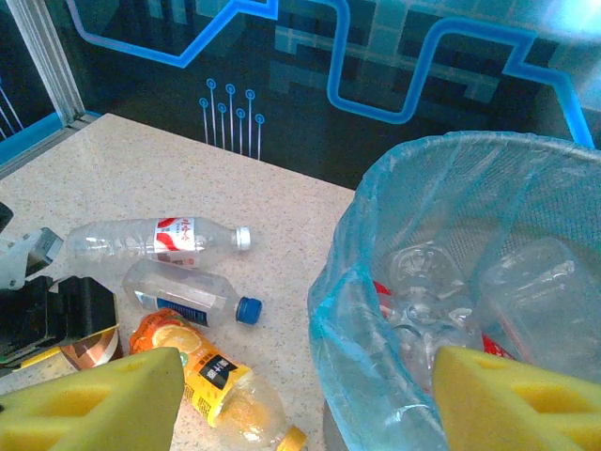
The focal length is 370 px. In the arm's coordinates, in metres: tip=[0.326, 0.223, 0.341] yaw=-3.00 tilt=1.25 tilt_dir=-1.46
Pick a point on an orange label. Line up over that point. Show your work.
Orange label: at (211, 375)
Going straight down, the gripper lands: below the image
Offset right in the image ≈ -0.066 m
Offset up in the image ≈ 0.109 m
Image right, in the arm's axes = (cos(yaw), sin(yaw)) = (cos(-3.00), sin(-3.00)) = (-0.990, -0.141)
Image up, in the arm's axes = (-sin(yaw), cos(yaw)) = (0.141, -0.990)
Move = offset right * image right + offset up * image up = -0.066 * (-0.990, -0.141) + 0.109 * (0.141, -0.990) = (0.081, -0.099) m
Target = tip + move = (0.326, 0.223) + (0.081, -0.099) = (0.407, 0.124) m
Length of the move = sqrt(0.081^2 + (-0.099)^2) = 0.128 m
Lined up to begin with (within 0.02 m)? 0.128 >= 0.02, so no
